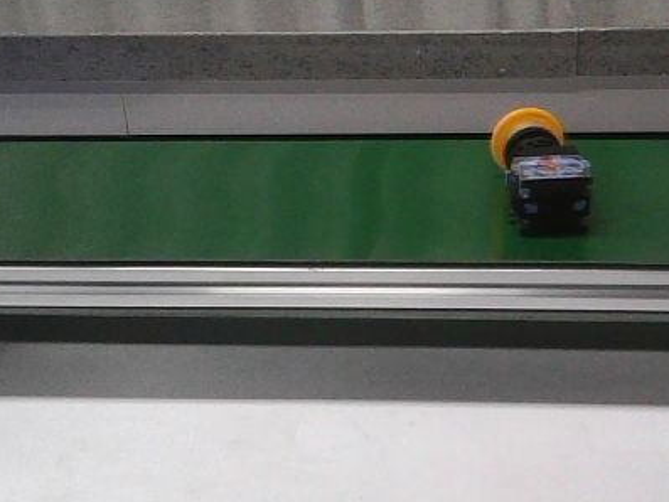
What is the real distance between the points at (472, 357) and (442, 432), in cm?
5.6
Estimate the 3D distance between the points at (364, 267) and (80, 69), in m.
0.431
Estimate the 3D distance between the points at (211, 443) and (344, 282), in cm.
8.9
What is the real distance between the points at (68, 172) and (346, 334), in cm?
18.2
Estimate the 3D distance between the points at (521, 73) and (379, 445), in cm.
39.2
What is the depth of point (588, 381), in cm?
38.9
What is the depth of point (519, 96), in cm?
68.3
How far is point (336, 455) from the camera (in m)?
0.347
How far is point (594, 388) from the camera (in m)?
0.384
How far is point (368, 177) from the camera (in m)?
0.447
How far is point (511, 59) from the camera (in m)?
0.650
